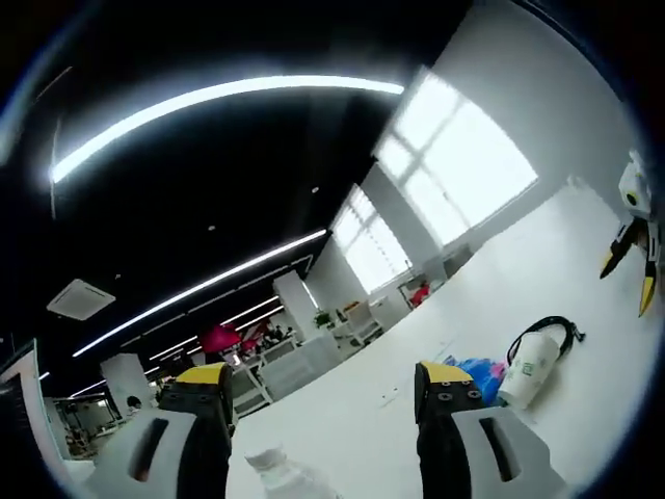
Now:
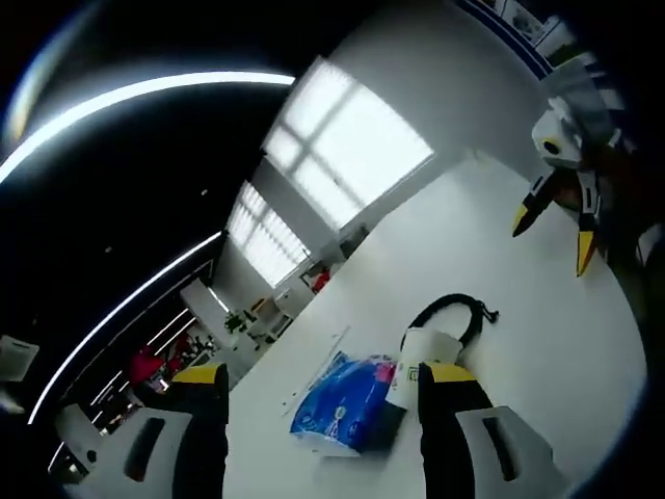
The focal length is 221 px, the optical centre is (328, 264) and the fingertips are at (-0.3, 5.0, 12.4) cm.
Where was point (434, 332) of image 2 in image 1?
[547, 338]
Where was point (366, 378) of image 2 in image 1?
[483, 374]
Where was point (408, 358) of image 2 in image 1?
[526, 354]
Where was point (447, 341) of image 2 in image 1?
[553, 347]
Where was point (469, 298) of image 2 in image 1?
[565, 320]
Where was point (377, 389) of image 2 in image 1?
[491, 383]
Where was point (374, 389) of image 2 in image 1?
[488, 383]
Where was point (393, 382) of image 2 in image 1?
[507, 375]
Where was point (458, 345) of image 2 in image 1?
[557, 353]
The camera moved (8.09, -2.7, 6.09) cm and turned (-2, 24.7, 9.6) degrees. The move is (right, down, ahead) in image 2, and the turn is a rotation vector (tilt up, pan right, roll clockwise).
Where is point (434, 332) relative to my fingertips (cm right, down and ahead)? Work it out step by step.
In image 1: (547, 338)
Lens distortion: too large to triangulate
Depth by eye ≈ 20.4 cm
Right of the camera ≈ 11.1 cm
Down from the camera ≈ 7.2 cm
Offset = (right, down, depth) - fingertips = (11.1, 7.2, 20.4) - (-0.3, 5.0, 12.4) = (11.4, 2.2, 8.0) cm
Would closing now pinch that exact spot? no
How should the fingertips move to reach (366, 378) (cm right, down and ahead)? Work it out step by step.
In image 1: (483, 374)
Lens distortion: too large to triangulate
Depth by eye ≈ 25.1 cm
Right of the camera ≈ 4.8 cm
Down from the camera ≈ 14.6 cm
Offset = (right, down, depth) - fingertips = (4.8, 14.6, 25.1) - (-0.3, 5.0, 12.4) = (5.1, 9.6, 12.7) cm
Would closing now pinch that exact spot? no
